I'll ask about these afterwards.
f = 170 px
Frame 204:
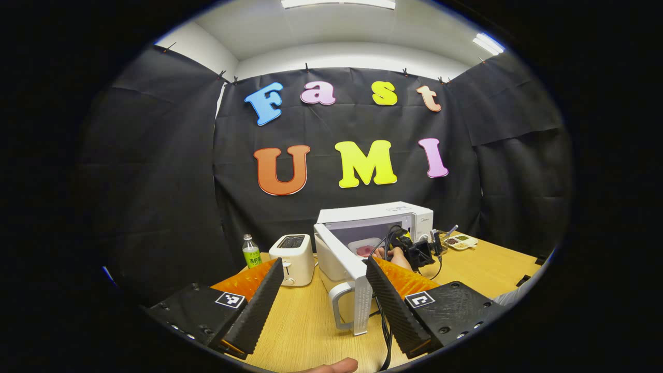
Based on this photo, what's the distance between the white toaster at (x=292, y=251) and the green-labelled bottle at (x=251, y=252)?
15.4 cm.
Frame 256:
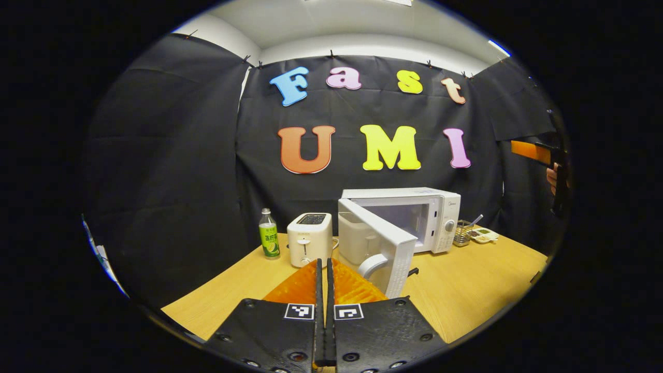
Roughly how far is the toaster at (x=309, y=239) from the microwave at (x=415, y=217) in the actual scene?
40.0 cm.
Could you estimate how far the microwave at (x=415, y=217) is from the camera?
55.8 cm.
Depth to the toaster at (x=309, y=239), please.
43.9 cm.
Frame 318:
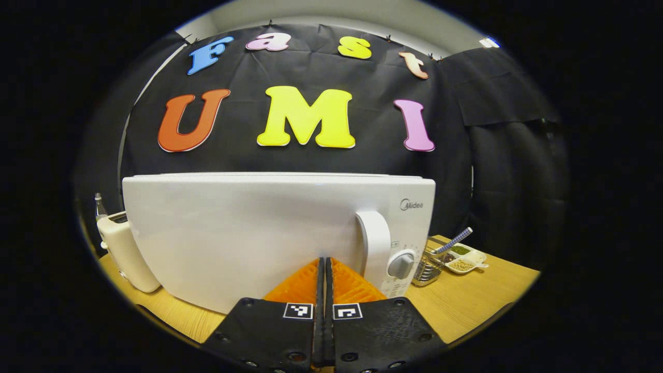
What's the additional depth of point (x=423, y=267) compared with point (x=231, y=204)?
14.8 cm.
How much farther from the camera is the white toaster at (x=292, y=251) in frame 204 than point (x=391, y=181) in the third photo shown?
31.1 cm.
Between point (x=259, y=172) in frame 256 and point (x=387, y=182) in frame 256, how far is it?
66.9 cm.
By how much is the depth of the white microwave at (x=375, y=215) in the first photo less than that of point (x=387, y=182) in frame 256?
29.5 cm.
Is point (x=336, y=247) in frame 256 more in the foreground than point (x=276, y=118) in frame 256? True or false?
True.
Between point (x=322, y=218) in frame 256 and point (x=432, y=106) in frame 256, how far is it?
100.3 cm.
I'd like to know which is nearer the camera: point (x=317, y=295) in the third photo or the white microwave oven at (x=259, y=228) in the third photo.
Point (x=317, y=295) in the third photo.
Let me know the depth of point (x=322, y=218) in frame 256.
53.8 cm.
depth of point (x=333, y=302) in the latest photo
7.3 cm.
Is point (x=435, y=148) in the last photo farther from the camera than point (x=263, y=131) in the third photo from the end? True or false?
False.
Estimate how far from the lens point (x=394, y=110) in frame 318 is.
58.6 cm.
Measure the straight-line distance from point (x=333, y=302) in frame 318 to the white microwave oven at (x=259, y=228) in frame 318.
9.0 cm.
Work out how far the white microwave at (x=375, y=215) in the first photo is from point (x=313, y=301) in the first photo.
37.5 cm.
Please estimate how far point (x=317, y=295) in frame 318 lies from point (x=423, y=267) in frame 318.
29.5 cm.
